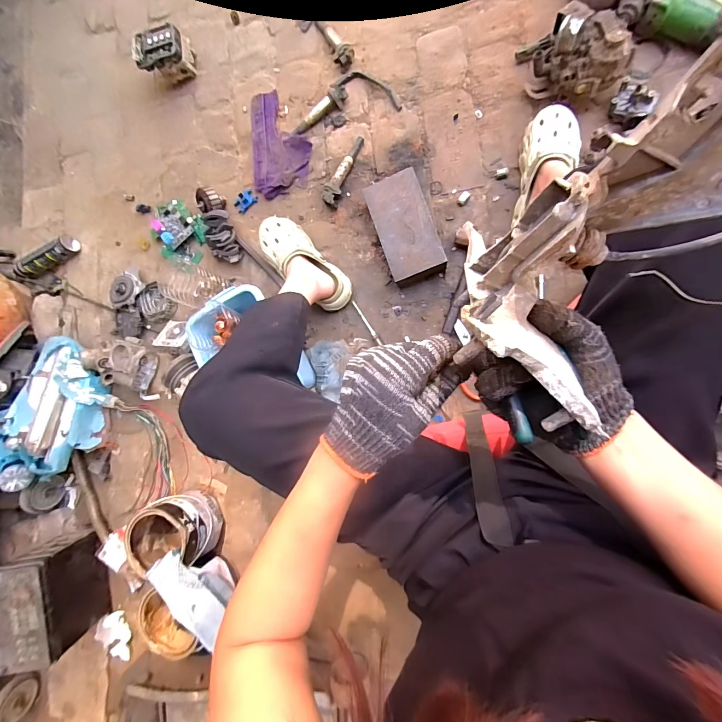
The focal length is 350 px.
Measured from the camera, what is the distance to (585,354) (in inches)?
10.39

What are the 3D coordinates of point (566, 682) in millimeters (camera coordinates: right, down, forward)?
(104, 162, 176)

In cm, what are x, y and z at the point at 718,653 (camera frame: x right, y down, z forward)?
(17.6, 14.4, 17.1)

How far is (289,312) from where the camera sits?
25.21 inches

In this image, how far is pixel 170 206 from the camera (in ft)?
3.045

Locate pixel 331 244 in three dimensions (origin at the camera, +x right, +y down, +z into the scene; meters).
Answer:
(-0.073, -0.284, 0.852)

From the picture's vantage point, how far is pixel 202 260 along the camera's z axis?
2.985 ft

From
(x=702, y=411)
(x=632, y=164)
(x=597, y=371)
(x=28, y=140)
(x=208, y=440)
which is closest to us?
(x=632, y=164)

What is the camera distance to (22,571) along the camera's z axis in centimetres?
79.9

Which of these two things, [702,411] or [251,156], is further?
[251,156]

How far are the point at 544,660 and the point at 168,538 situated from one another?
99.5cm

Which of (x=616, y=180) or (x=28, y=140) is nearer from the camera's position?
(x=616, y=180)

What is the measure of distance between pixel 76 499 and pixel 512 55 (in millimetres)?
1597

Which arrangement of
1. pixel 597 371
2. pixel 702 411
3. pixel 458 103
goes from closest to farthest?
pixel 597 371
pixel 702 411
pixel 458 103

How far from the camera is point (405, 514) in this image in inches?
17.57

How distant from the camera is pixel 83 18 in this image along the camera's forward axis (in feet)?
3.134

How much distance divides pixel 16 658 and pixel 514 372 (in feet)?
4.051

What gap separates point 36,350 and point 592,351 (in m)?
1.263

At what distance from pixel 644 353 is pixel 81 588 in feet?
4.264

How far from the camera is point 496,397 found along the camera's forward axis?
0.879 ft

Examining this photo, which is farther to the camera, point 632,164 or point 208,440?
point 208,440

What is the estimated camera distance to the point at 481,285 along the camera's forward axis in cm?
24.6

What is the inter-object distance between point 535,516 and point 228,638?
31.1cm
